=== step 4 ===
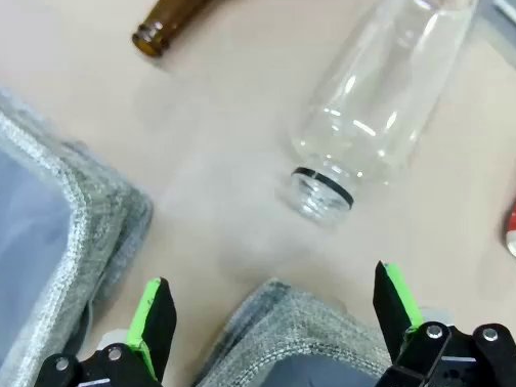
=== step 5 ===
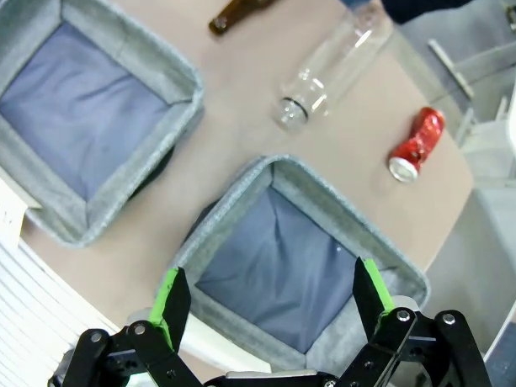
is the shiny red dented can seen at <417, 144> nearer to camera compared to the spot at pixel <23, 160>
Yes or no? no
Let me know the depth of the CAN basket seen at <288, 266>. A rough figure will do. Approximately 41 centimetres.
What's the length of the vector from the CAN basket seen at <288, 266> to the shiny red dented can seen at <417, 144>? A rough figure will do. Just about 27 centimetres.
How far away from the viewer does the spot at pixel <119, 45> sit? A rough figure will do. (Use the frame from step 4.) About 25 centimetres.
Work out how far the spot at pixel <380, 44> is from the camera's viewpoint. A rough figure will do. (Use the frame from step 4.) I'd estimate 27 centimetres.
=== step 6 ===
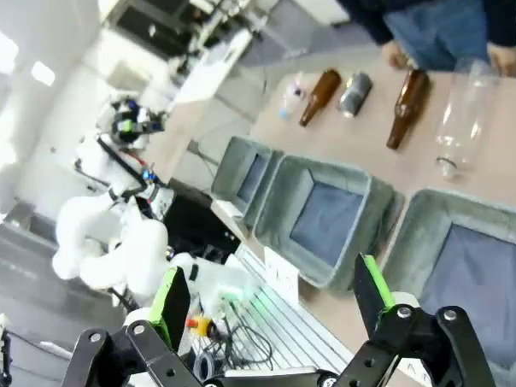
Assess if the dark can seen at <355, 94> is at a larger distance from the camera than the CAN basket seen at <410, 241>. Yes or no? yes
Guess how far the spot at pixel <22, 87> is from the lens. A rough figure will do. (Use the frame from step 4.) The depth is 24 centimetres.
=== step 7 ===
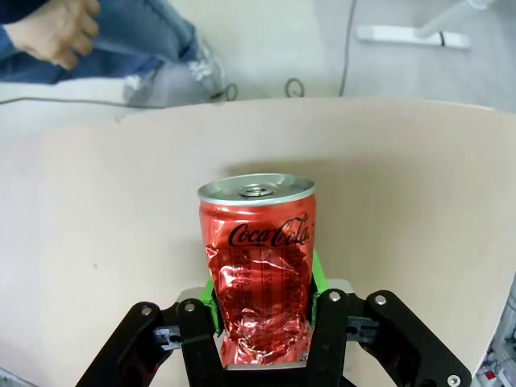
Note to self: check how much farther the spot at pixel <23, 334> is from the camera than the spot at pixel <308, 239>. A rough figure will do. 10 centimetres farther.
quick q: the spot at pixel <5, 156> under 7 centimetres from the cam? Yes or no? no
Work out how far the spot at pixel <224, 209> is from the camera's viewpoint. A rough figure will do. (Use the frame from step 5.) Depth: 29 centimetres.
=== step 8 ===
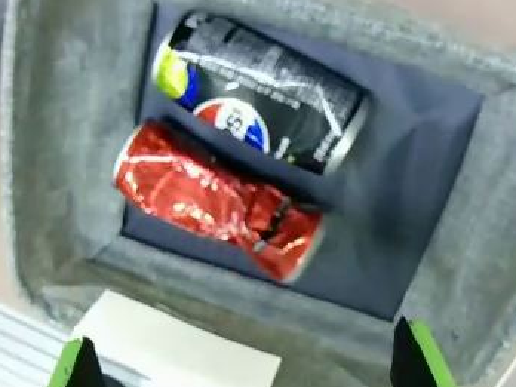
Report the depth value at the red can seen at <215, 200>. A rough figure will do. Close to 32 centimetres.
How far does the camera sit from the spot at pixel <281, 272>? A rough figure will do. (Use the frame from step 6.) 63 centimetres from the camera.
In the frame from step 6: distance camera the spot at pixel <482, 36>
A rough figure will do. Somewhere near 54 centimetres.
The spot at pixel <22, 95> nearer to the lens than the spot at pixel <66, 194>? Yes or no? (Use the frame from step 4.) no
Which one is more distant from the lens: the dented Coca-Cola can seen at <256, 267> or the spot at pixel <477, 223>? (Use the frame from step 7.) The spot at pixel <477, 223> lies farther out.
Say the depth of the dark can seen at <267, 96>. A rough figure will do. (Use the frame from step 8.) Roughly 30 centimetres from the viewpoint.
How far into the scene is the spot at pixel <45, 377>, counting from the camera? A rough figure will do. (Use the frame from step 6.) That's 242 centimetres.
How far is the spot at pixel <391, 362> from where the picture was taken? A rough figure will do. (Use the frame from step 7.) It's 9 centimetres away.
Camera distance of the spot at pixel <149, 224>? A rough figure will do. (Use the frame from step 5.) Roughly 37 centimetres from the viewpoint.
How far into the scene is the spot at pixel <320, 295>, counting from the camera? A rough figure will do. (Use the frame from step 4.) 25 centimetres or so.
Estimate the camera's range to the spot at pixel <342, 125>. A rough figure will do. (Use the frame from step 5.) It's roughly 43 centimetres from the lens.
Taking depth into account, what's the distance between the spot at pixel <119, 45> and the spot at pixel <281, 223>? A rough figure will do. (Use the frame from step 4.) About 18 centimetres.
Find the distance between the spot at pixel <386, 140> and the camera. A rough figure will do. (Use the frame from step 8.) 32 centimetres.
